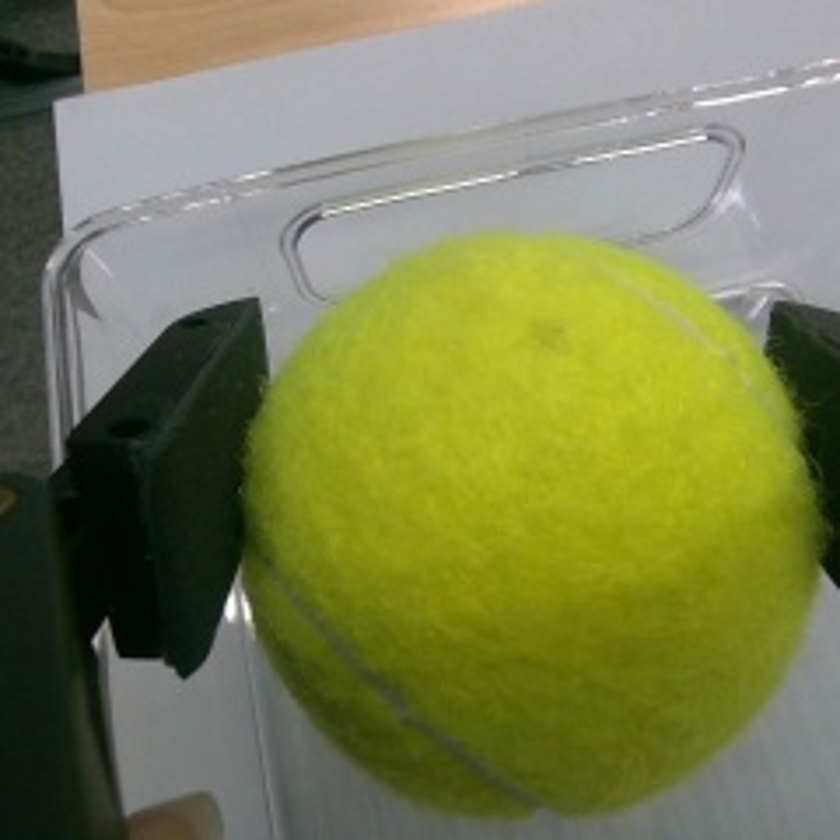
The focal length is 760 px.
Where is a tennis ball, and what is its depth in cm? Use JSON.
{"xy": [533, 519], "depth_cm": 7.6}
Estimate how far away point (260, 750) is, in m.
0.155
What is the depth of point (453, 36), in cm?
23.4
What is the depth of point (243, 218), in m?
0.131
